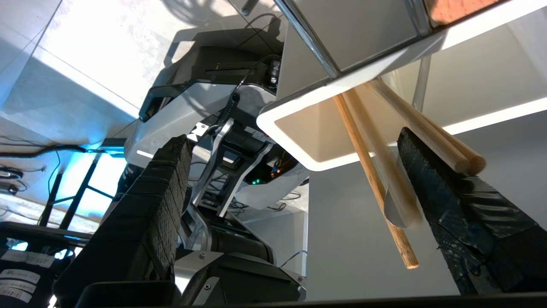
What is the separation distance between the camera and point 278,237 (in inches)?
71.68

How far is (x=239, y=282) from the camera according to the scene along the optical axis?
0.480 metres

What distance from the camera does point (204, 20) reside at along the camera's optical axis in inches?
30.02

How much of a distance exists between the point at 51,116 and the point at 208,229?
1092 millimetres

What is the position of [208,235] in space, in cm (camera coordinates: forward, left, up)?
(57.6, 13.1, -16.4)

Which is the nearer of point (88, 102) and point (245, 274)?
point (245, 274)

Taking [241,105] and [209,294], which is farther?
[241,105]

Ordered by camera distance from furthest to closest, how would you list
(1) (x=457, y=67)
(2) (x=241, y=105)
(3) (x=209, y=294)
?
(2) (x=241, y=105), (3) (x=209, y=294), (1) (x=457, y=67)

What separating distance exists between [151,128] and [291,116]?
698mm

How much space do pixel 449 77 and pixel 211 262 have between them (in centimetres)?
44.4

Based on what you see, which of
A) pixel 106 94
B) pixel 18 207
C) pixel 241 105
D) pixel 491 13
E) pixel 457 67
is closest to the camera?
pixel 491 13

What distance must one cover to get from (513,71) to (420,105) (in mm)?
50

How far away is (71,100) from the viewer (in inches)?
43.90

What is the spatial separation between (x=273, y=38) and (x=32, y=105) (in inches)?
43.01

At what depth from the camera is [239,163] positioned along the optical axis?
35.54 inches

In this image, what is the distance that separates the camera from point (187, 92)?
0.670 meters

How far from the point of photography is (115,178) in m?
1.633

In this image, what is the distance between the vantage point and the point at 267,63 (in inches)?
25.55

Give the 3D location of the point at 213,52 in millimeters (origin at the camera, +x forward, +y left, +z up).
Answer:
(734, 153, 276)

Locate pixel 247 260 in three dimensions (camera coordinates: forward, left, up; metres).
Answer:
(0.540, 0.047, -0.201)

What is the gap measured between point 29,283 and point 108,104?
93.0cm

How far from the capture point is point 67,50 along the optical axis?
906mm

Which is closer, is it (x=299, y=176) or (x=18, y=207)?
(x=299, y=176)
